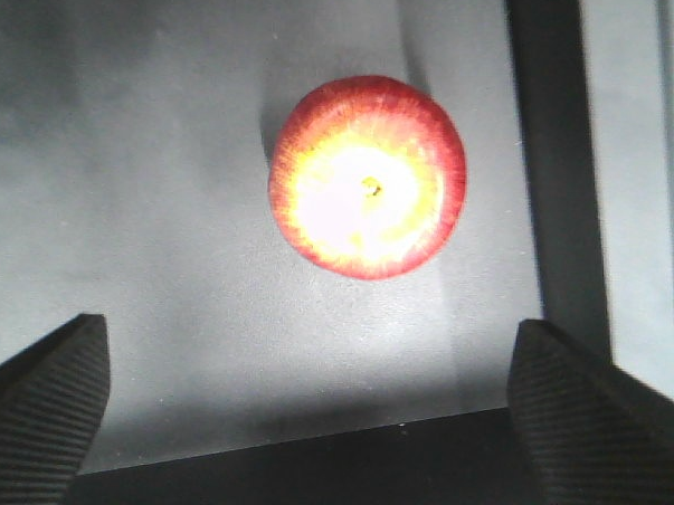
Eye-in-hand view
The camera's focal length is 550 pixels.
how much do i slide the jaws over and up or down so they're lined up on the apple at pixel column 367, row 175
Report lengths in cm. Answer in a sentence. In the plane normal to the approach direction, the tool must move to align with the apple at pixel column 367, row 175 by 1.6 centimetres to the right and 1.6 centimetres up.
How far does the TCP still need to travel forward to reach the level of the apple at pixel column 367, row 175? Report lengths in cm. Answer in a sentence. The forward distance from the fingertips along the gripper's axis to the apple at pixel column 367, row 175 is 7.7 centimetres.
